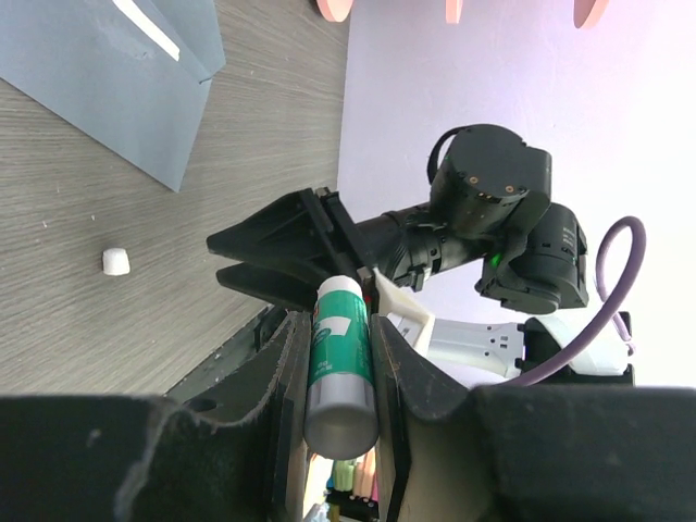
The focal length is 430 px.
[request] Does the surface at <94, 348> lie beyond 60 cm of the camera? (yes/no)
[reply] No
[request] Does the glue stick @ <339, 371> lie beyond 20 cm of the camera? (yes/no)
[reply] No
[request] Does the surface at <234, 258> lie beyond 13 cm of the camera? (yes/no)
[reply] Yes
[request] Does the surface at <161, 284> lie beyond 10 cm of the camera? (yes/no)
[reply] Yes
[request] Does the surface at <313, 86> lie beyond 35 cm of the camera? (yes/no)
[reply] Yes
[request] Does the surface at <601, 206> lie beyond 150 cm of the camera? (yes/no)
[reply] No
